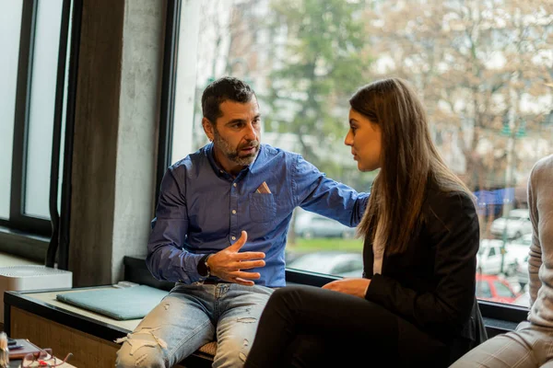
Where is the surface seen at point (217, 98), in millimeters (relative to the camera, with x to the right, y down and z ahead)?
(-227, -331, 2662)

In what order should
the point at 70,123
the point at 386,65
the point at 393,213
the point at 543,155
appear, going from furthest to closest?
the point at 70,123, the point at 386,65, the point at 543,155, the point at 393,213

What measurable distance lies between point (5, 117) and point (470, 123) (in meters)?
3.82

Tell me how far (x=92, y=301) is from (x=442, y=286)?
6.14 feet

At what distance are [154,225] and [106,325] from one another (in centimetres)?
47

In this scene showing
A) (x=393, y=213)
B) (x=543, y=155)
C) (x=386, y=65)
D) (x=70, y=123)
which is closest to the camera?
(x=393, y=213)

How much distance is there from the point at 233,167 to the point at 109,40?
1.42 metres

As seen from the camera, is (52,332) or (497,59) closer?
(497,59)

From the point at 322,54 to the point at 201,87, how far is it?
0.84 m

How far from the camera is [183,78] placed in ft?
12.7

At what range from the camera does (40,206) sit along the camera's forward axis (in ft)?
15.7

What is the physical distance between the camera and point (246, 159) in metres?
2.62

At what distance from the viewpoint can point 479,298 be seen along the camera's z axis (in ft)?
8.68

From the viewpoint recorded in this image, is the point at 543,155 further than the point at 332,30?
No

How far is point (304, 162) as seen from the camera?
2801 mm

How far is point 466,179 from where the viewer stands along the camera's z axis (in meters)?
2.66

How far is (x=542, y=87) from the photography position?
96.5 inches

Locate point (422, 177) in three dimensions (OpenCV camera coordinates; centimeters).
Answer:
(41, -2, 194)

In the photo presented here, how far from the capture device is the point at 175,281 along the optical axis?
2590mm

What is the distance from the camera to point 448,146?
269 cm

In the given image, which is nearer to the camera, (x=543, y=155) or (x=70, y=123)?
(x=543, y=155)

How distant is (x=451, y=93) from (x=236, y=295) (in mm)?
1150

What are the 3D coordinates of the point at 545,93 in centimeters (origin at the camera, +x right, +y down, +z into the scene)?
(96, -32, 244)
